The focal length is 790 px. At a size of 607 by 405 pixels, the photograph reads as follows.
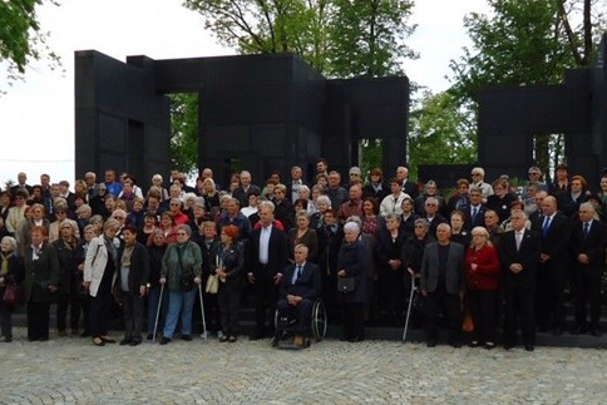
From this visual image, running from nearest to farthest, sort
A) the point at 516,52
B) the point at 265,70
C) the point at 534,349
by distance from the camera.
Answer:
the point at 534,349, the point at 265,70, the point at 516,52

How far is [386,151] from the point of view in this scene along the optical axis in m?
23.0

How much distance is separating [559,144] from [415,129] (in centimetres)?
1249

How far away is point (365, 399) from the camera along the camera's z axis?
748 cm

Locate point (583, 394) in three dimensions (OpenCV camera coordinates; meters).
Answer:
(2.70, 1.85, 7.68)

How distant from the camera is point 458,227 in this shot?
1078 centimetres

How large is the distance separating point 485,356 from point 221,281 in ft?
12.2

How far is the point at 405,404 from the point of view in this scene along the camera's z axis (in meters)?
7.31

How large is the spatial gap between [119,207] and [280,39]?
83.1 ft

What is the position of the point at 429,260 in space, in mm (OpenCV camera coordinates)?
(1661, 760, 10429)

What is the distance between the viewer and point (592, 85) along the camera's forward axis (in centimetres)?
1955

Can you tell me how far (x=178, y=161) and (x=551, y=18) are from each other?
21209 mm

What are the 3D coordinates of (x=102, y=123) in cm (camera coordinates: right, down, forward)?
(-475, -186, 1840)

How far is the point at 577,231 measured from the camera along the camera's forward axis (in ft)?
34.5

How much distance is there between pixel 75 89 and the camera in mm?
18199

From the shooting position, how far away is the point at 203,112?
20466 mm

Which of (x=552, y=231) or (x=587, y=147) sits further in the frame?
(x=587, y=147)

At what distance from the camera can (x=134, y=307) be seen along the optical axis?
36.0 ft

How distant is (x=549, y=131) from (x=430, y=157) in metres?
18.9

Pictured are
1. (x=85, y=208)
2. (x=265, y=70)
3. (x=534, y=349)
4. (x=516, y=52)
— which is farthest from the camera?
(x=516, y=52)

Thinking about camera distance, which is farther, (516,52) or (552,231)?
(516,52)

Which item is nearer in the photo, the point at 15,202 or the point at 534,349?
the point at 534,349

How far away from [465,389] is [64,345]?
18.4 feet
